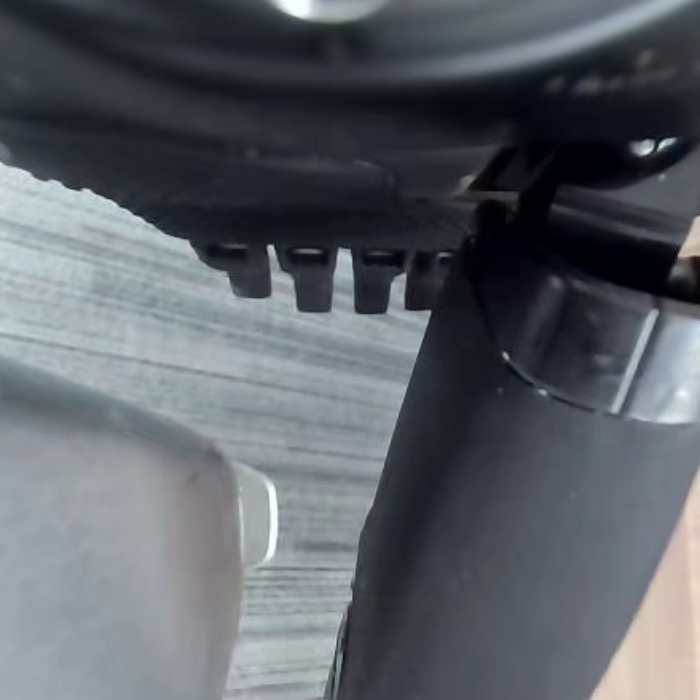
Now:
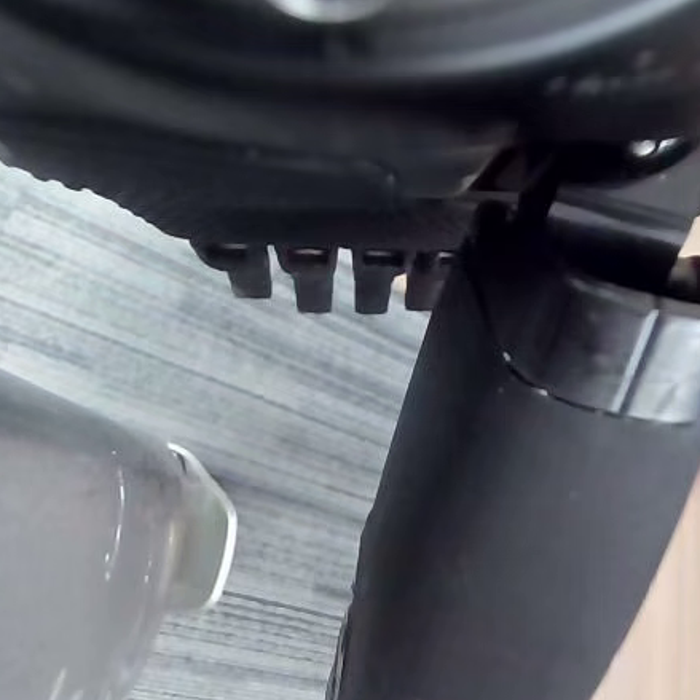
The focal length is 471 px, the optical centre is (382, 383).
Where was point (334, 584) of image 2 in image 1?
[312, 539]
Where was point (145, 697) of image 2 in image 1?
hidden
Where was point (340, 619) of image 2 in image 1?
[324, 569]
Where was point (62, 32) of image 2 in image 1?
on the gripper
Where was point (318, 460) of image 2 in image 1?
[274, 424]
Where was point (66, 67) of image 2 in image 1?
on the gripper
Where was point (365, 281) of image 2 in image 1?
on the gripper
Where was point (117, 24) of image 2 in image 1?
on the gripper
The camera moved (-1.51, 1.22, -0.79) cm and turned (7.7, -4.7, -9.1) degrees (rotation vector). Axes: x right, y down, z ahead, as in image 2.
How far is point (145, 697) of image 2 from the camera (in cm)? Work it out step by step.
Same point in image 1: hidden, so can't triangulate
Depth by eye: about 40.3 cm
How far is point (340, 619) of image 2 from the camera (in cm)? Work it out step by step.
Same point in image 1: (324, 569)
Lens distortion: small
With the camera's turn undone = (324, 569) rotated by (-7.7, 4.7, 9.1) degrees = (325, 635)
Disparity in y = 635 - 619 = 16 px
Pixels from centre = 635 - 383 = 252 px
Depth = (focal length * move down - pixels from centre * move ahead) / disparity = (471 * 1.22 - 252 * (-0.79)) / 16 = (574.62 - (-199.08)) / 16 = 773.7 / 16 = 48.4 cm
